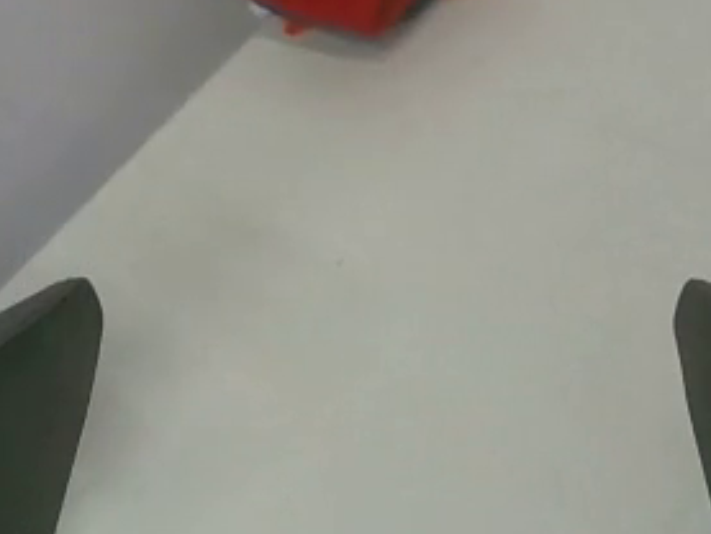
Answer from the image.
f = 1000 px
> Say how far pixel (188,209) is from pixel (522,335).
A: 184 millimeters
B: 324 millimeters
B
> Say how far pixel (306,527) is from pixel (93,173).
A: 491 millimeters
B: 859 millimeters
A
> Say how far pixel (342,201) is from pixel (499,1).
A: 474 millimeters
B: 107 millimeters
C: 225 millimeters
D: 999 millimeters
C
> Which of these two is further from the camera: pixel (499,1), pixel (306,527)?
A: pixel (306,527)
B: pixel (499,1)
B
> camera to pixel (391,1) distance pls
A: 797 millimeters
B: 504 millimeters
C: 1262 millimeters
A
